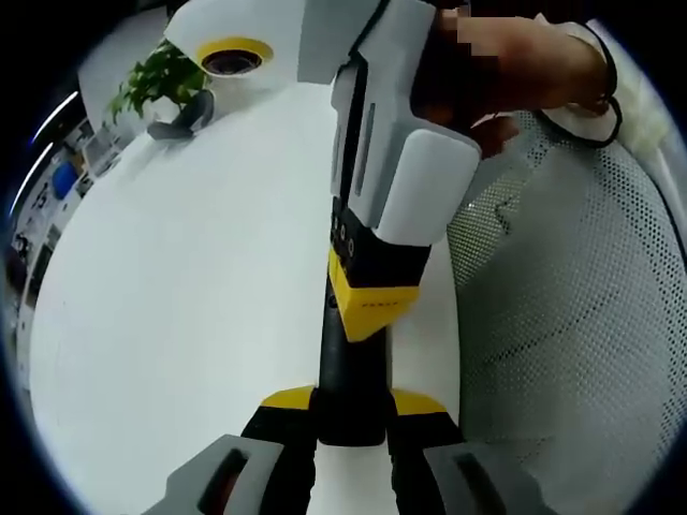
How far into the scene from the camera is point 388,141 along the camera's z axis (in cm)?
4.1

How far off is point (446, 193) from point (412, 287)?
35 millimetres

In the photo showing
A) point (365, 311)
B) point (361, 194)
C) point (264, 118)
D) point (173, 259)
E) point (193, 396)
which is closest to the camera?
point (361, 194)

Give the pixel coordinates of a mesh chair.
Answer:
(580,322)

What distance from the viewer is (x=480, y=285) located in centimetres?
16.2

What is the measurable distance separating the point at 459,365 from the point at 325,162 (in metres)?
0.232

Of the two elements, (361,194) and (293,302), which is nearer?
(361,194)

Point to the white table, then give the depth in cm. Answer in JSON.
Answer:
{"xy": [183, 311], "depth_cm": 14.5}

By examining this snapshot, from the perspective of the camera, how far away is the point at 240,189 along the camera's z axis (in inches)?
8.35

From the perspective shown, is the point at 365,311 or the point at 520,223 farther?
the point at 520,223

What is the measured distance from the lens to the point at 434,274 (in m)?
0.159

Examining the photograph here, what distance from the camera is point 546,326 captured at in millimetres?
102

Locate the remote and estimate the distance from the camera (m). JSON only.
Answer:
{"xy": [349, 381], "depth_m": 0.104}

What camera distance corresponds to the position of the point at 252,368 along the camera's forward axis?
128 millimetres

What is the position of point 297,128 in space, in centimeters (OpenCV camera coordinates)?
(-8.5, -21.9, 28.1)

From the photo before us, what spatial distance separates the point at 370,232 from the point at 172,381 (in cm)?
18.1

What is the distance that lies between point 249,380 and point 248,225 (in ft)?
0.428

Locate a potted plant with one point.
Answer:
[161, 81]

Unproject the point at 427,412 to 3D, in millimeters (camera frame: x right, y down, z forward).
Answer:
(31, 59, 80)

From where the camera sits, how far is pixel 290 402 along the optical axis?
86 mm

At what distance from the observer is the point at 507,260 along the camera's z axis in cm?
14.1
